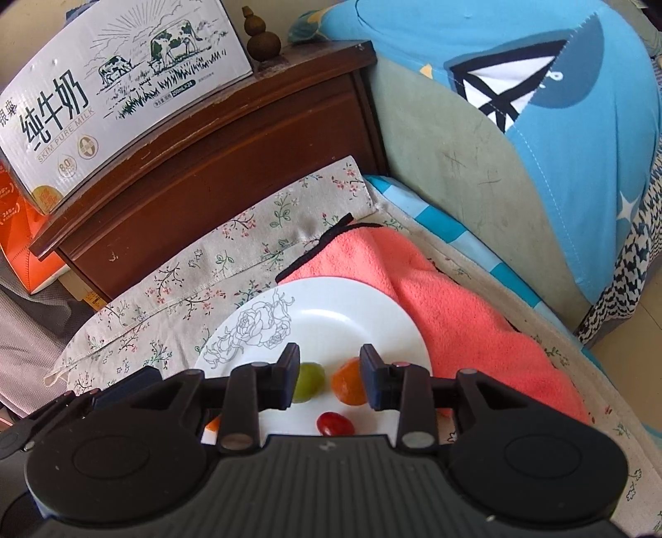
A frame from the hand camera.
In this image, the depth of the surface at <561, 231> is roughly 162 mm.
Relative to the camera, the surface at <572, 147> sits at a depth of 122 mm.
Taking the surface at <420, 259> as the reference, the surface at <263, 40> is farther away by 114 mm.
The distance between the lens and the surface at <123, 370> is 303 mm.
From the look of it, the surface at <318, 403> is 208 mm from the camera.
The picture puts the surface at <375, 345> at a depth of 215 mm.
